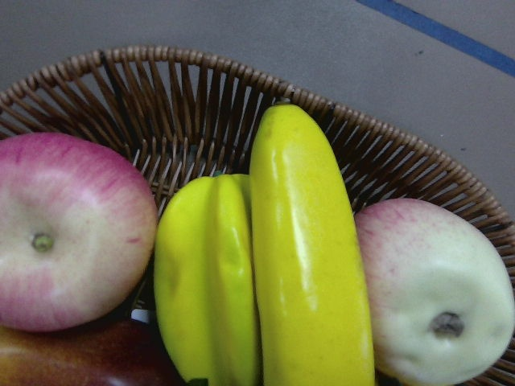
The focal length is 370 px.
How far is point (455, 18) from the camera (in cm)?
22.2
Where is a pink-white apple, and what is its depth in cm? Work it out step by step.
Pixel: (79, 211)
Edge pixels: (78, 138), (78, 324)
Span in pixels = 324 - 138 = 186 px
Physical span ~ 7.4 cm
Depth = focal length * physical span / span in pixels = 370 * 7.4 / 186 = 14.7 cm
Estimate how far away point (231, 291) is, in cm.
12.3
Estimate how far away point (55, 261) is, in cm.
13.5
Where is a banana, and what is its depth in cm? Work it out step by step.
Pixel: (308, 268)
Edge pixels: (253, 251), (357, 242)
Span in pixels = sqrt((357 - 253)**2 + (251 - 242)**2) = 104 px
Physical span ~ 3.4 cm
Depth = focal length * physical span / span in pixels = 370 * 3.4 / 104 = 12.1 cm
